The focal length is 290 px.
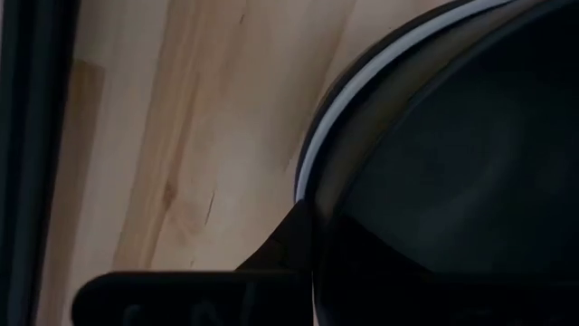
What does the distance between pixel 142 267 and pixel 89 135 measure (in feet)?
0.327

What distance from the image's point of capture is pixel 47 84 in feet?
0.478

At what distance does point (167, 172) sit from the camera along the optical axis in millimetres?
183

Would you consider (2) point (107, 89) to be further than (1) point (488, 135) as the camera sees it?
Yes

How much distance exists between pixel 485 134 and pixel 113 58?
0.188m

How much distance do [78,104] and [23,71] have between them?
2.7cm

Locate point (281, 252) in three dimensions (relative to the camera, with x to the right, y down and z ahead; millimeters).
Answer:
(-2, 19, 66)

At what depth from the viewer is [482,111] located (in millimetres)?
126

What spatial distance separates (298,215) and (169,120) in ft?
0.387

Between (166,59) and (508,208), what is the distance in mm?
191

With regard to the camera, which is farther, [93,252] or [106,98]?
[93,252]

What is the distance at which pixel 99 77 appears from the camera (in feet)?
0.515

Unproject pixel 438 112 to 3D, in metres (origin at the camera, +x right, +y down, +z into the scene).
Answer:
(0.063, -0.023, 0.124)

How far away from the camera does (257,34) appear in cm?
15.9

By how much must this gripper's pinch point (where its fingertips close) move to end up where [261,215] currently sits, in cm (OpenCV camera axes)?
(-3.1, 1.6, 9.5)

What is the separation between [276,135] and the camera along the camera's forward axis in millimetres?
183

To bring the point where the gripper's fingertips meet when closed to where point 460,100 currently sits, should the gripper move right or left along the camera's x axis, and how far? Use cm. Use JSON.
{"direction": "right", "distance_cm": 6.1}

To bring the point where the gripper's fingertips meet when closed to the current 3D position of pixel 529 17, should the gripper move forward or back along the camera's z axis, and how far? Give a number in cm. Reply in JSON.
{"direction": "back", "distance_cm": 4.5}

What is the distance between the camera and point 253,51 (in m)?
0.162

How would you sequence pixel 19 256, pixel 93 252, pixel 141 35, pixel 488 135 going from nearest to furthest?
pixel 488 135 → pixel 141 35 → pixel 19 256 → pixel 93 252

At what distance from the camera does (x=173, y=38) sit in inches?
6.08

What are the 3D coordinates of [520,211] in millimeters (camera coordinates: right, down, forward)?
(111, 22, 140)

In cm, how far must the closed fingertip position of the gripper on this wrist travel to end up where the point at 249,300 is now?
7.7

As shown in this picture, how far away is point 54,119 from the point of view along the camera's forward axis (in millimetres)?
157

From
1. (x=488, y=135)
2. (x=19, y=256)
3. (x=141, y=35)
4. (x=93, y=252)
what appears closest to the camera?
(x=488, y=135)

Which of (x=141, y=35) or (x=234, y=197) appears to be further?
(x=234, y=197)
